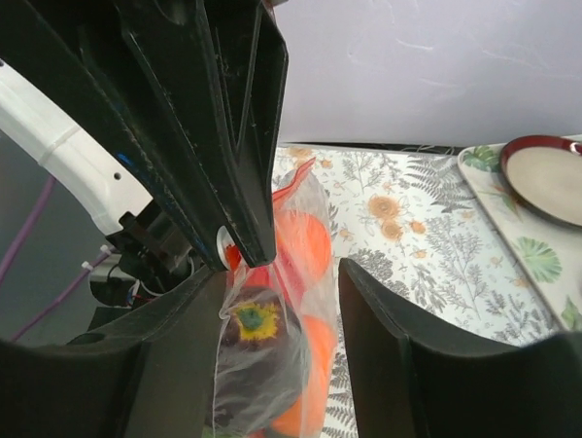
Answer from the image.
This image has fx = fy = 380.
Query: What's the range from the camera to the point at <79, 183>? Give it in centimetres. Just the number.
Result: 32.5
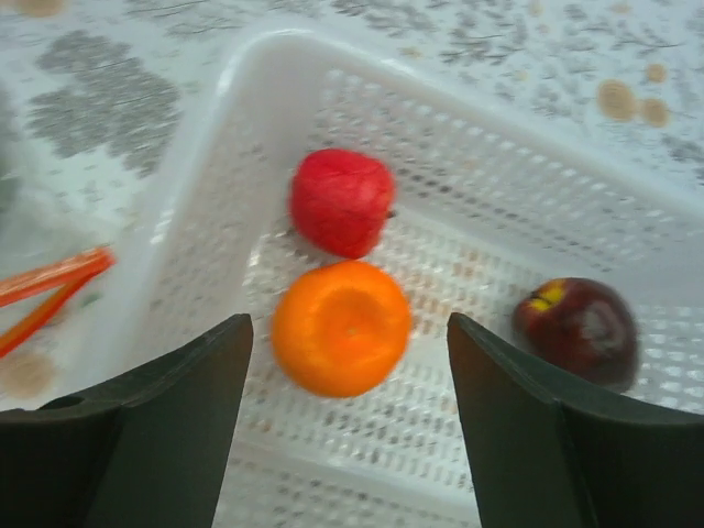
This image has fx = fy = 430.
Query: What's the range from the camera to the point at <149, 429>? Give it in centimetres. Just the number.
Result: 7.7
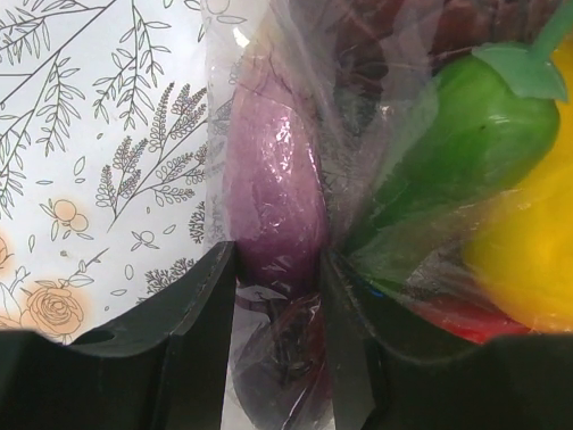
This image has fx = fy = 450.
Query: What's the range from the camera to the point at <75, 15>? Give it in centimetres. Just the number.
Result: 15.8
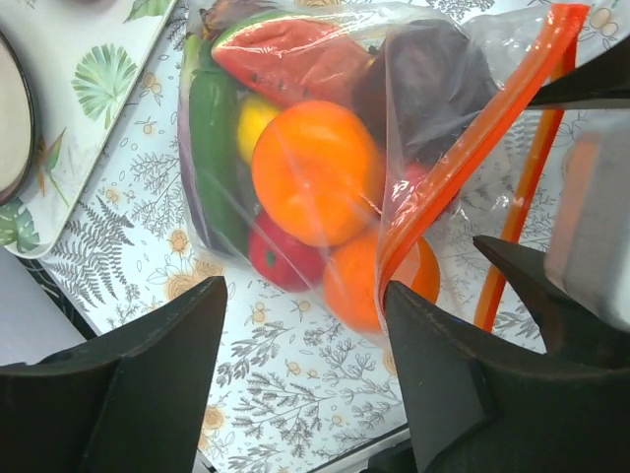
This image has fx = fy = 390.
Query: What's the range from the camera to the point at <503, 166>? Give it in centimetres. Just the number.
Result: 29.4
